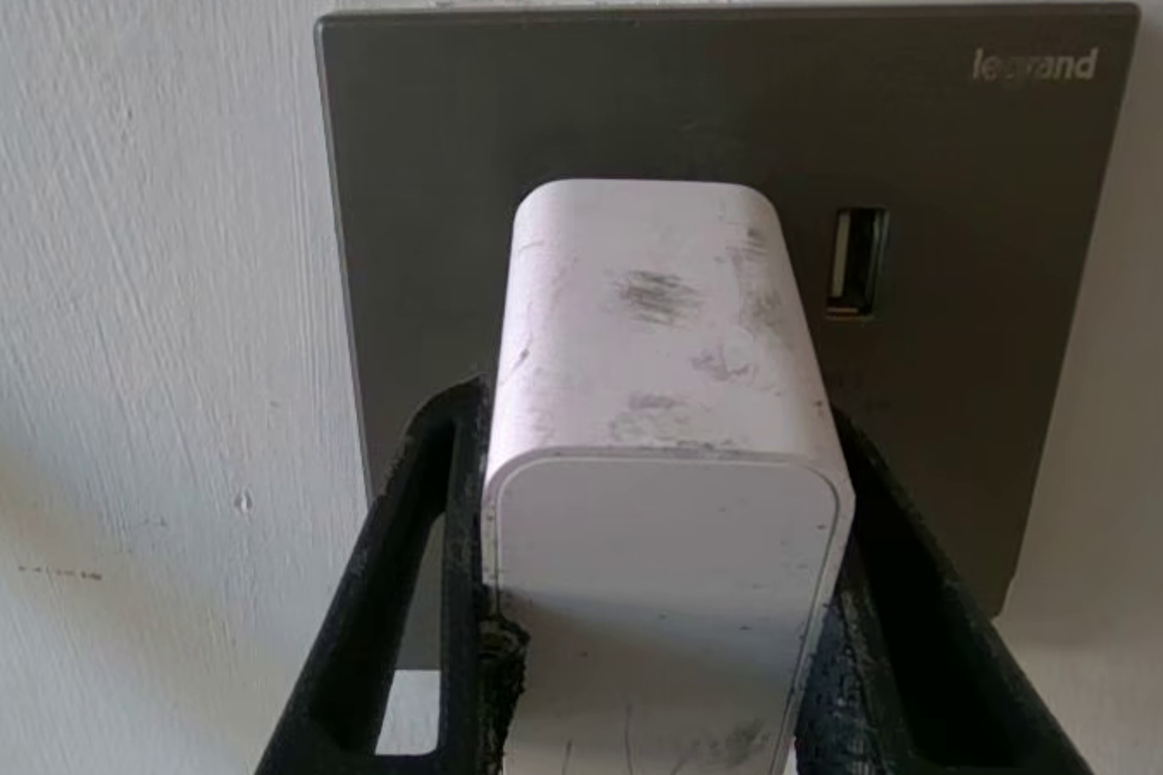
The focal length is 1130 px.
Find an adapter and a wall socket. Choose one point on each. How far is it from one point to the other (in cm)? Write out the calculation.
Adapter: pixel (662, 526), depth ≈ 8.9 cm
Wall socket: pixel (981, 355), depth ≈ 12.9 cm
Offset across the image ≈ 4.5 cm
Depth offset = 12.9 − 8.9 = 4.0 cm
Total distance = √(offset across the image² + depth offset²) = √(4.5² + 4.0²) = 6.0 cm
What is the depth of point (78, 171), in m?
0.134
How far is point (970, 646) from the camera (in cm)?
8.6
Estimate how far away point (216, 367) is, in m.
0.145
